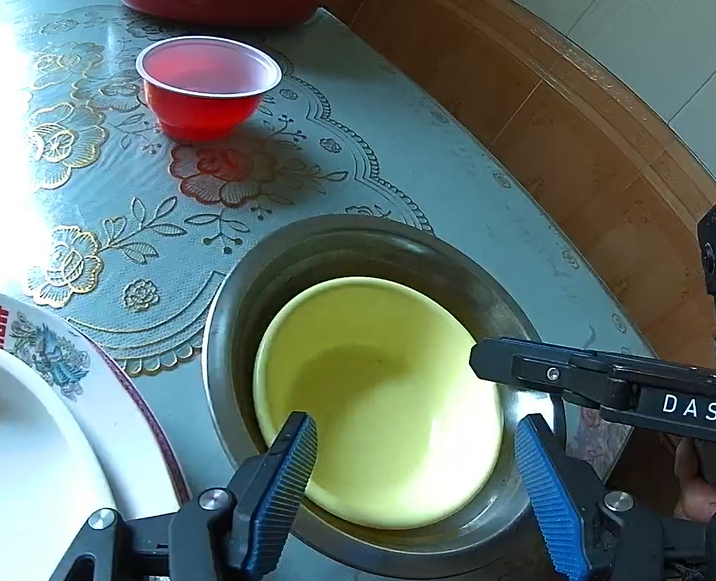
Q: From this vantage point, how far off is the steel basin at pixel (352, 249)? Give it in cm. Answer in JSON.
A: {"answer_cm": 20.5}
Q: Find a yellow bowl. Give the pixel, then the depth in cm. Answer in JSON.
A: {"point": [379, 393], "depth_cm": 20.2}
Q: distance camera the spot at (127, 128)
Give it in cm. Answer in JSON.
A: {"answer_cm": 26.6}
